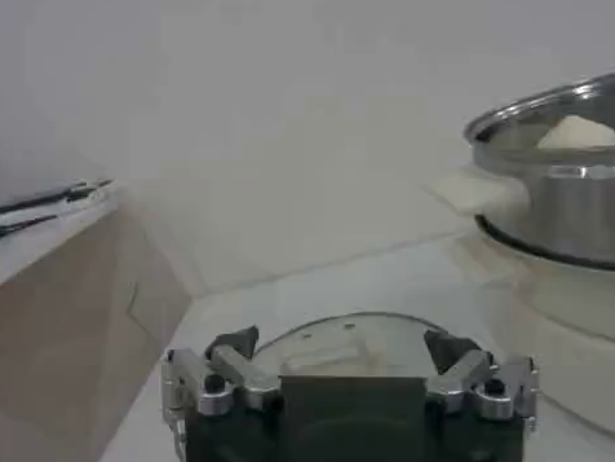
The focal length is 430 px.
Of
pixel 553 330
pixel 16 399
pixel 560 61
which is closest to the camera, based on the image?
pixel 553 330

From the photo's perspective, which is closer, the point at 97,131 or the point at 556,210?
the point at 556,210

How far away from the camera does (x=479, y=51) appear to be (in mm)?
594

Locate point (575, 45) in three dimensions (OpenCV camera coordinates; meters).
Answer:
(0.376, -0.259, 0.581)

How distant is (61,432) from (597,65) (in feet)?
3.92

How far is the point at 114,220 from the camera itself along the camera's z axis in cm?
73.0

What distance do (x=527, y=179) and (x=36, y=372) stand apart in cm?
96.0

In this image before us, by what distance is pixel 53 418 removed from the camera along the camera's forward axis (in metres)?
0.91

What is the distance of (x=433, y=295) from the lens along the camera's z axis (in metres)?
0.55

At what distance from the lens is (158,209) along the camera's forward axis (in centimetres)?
72.2

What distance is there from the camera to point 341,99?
63.4 centimetres

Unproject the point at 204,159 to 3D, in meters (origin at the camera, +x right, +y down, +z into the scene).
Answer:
(-0.163, -0.113, 0.685)

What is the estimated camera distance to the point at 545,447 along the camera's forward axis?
314 mm

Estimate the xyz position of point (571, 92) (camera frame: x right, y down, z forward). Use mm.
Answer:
(268, -140, 420)

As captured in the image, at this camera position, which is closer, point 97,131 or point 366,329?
point 366,329

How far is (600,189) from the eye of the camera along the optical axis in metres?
0.23

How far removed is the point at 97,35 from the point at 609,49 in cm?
73.2

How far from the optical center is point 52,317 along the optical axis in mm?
812

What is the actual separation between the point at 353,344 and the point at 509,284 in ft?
0.77

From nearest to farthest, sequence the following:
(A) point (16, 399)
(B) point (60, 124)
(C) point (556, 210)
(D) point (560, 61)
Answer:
(C) point (556, 210) → (D) point (560, 61) → (B) point (60, 124) → (A) point (16, 399)

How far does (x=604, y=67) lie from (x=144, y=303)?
0.83m

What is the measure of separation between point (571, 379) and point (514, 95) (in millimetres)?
447

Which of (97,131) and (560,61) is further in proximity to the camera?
(97,131)
